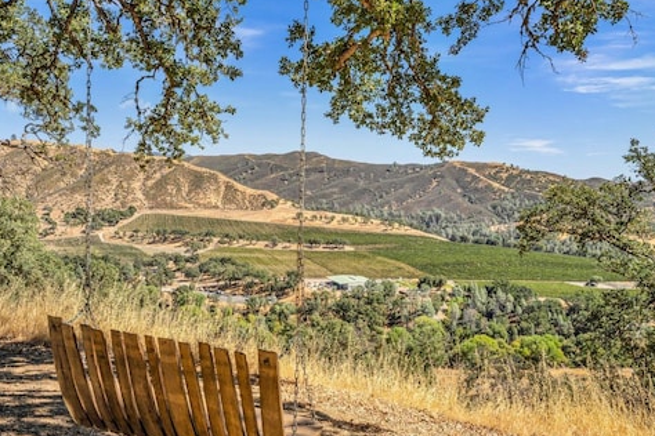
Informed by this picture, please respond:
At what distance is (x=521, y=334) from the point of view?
52.4 meters

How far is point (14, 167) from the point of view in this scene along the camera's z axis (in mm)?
12092

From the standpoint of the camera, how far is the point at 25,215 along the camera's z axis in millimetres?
21177

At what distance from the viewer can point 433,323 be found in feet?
172

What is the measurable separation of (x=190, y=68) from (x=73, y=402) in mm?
5384

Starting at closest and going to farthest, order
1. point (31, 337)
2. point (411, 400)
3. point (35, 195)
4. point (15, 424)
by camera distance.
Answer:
point (15, 424)
point (411, 400)
point (31, 337)
point (35, 195)

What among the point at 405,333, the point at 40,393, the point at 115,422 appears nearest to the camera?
the point at 115,422

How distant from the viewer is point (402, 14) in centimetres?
580

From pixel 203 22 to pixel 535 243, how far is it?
8.48 m

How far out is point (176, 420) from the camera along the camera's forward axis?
9.87 feet

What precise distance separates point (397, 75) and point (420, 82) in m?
0.46

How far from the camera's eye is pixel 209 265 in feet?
231

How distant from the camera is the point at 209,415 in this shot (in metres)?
2.94

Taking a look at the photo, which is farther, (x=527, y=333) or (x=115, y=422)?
(x=527, y=333)

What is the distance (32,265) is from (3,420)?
19.8 metres

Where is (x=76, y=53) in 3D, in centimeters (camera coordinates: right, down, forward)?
(-378, -249, 788)

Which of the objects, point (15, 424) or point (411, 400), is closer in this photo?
point (15, 424)

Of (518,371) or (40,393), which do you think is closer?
(40,393)

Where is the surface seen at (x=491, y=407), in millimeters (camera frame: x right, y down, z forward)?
(1853, 2159, 6291)

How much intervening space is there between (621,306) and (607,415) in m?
7.41

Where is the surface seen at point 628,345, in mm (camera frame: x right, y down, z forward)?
(6672, 2841, 12458)

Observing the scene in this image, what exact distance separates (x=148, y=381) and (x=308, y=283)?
72.9 meters

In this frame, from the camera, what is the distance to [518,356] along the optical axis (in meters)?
33.6
